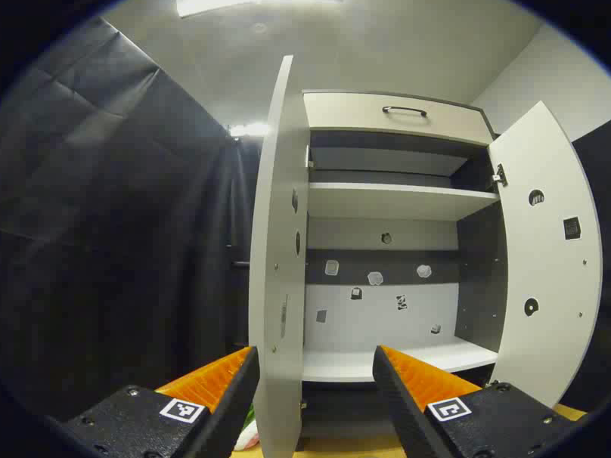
farther one between the spot at pixel (384, 140) and the spot at pixel (273, 270): The spot at pixel (384, 140).
the spot at pixel (394, 235) to the shoe cabinet at pixel (399, 114) straight line: 392 millimeters.
Distance (the spot at pixel (384, 140), the spot at pixel (438, 378)): 562 millimeters.
the shoe cabinet at pixel (399, 114) observed depth: 491 millimeters.
viewer distance to the spot at pixel (311, 126): 502 millimeters.
closer one (the spot at pixel (438, 378), the spot at pixel (394, 235)): The spot at pixel (438, 378).
the spot at pixel (150, 292) / the spot at pixel (144, 117) distance: 569 millimeters.
